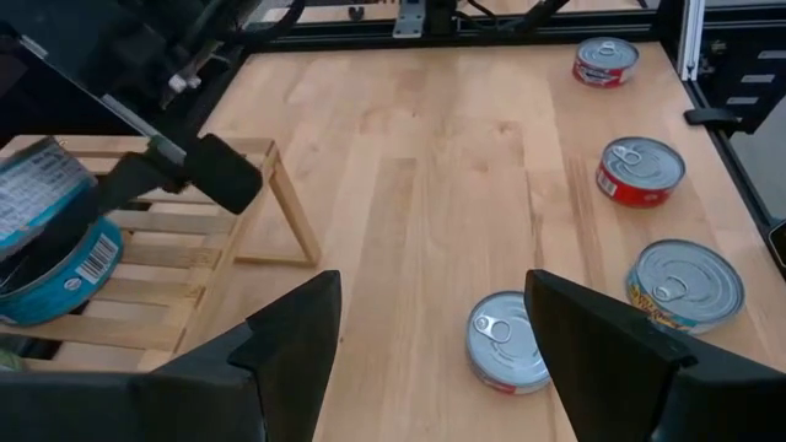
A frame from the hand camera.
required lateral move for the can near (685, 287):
right
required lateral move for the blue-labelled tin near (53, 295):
left
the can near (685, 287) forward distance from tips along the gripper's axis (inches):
8.6
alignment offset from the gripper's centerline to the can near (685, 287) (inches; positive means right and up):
9.8, -4.6
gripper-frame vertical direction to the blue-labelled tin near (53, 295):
down
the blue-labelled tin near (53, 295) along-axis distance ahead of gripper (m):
0.100
